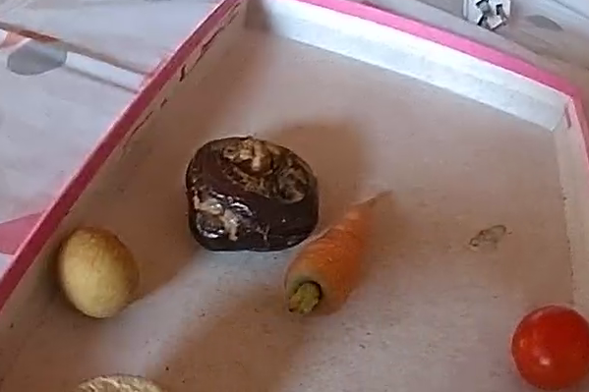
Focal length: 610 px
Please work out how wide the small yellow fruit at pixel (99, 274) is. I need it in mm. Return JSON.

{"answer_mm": 26}

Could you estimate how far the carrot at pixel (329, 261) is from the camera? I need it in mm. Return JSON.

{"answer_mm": 184}

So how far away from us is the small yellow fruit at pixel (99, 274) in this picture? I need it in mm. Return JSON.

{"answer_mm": 167}

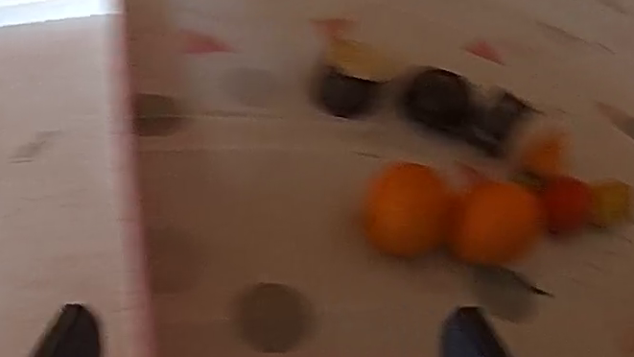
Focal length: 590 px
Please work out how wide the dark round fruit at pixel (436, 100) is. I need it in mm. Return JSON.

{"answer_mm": 36}

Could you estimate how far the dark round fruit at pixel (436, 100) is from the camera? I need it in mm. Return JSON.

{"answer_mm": 294}

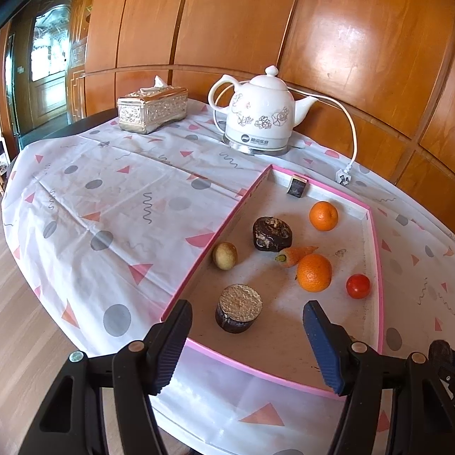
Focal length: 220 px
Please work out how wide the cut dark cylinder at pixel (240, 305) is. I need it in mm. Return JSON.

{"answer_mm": 32}

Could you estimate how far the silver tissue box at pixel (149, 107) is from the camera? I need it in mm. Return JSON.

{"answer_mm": 392}

